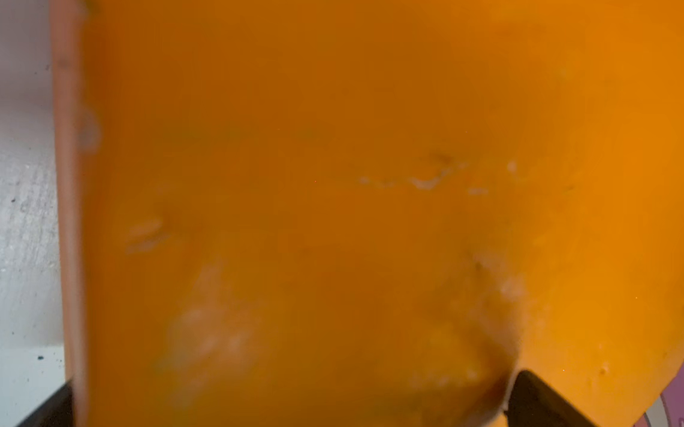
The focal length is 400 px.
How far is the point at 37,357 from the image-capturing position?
0.176m

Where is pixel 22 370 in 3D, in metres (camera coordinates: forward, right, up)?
(0.175, -0.144, -0.066)

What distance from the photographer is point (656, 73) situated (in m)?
0.092

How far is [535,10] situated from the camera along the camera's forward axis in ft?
0.214

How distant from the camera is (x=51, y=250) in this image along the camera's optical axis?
16.2 centimetres

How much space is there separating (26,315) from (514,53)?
204 millimetres

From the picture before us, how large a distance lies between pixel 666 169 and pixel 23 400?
25.7cm

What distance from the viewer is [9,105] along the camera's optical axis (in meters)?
0.132

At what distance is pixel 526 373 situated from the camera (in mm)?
98

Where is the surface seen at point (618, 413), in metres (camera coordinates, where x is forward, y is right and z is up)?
(0.165, 0.098, -0.066)

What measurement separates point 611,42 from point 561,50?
0.015 m

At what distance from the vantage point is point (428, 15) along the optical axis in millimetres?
55

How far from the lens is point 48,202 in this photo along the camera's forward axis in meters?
0.153

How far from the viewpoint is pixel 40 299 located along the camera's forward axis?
0.547ft

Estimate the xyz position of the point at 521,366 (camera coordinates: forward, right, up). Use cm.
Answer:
(11.5, 4.5, -3.6)

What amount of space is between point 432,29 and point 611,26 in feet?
0.145

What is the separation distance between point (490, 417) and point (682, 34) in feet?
0.308
